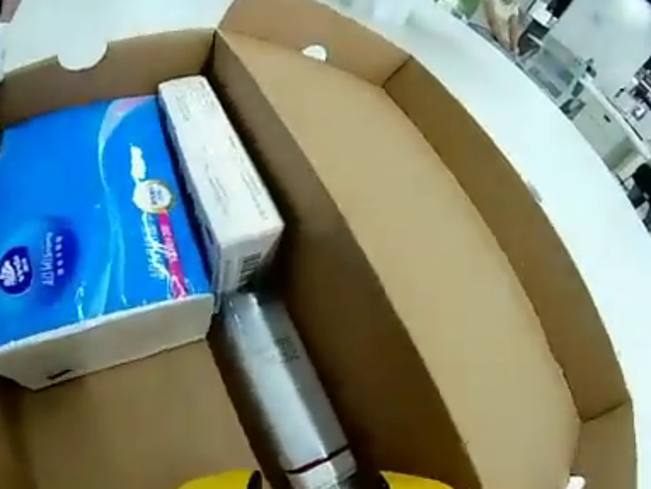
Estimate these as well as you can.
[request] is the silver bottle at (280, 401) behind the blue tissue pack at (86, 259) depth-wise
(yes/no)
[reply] Yes.
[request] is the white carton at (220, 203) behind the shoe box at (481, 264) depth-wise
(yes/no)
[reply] No.
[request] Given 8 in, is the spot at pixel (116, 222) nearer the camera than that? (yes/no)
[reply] Yes.
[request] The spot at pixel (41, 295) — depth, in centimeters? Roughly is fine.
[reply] 9
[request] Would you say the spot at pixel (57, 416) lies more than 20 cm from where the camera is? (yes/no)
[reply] No.
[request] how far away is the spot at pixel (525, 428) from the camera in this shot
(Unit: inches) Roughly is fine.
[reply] 4
